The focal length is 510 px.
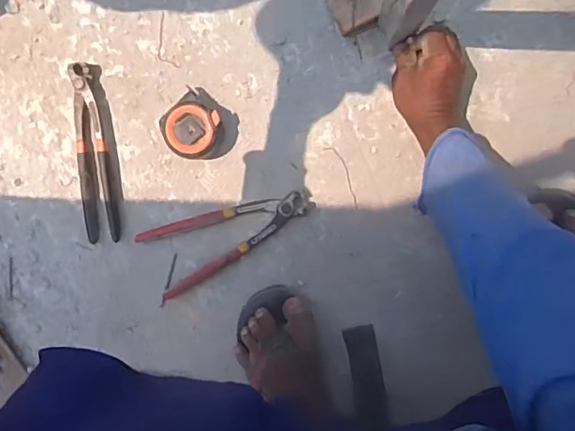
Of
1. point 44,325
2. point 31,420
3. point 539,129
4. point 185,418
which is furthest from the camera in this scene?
point 44,325

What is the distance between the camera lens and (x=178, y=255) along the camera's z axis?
649 millimetres

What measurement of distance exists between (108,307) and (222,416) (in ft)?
1.028

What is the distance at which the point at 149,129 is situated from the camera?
2.063 ft

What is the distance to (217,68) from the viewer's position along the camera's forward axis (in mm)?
616

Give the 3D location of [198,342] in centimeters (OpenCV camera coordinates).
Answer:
(-11.6, 16.5, 66.4)

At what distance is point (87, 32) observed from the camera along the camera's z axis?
0.620 m

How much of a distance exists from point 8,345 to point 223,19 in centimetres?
50.5

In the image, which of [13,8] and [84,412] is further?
[13,8]

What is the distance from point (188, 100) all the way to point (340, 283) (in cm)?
29.0

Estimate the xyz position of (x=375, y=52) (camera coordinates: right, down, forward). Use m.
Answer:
(0.102, -0.190, 0.593)

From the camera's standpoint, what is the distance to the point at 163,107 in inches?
24.56

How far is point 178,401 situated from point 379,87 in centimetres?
40.9

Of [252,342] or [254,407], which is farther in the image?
[252,342]

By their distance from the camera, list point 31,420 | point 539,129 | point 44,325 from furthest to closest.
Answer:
point 44,325 > point 539,129 > point 31,420

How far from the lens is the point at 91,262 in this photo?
25.83 inches

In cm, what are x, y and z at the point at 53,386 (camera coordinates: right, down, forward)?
(-16.6, 12.1, 36.2)

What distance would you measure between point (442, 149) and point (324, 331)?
274mm

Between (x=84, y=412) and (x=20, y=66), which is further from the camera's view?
(x=20, y=66)

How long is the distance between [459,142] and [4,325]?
0.610 metres

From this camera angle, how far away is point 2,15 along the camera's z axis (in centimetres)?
62.1

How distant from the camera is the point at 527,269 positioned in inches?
15.05

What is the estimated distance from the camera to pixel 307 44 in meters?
0.603
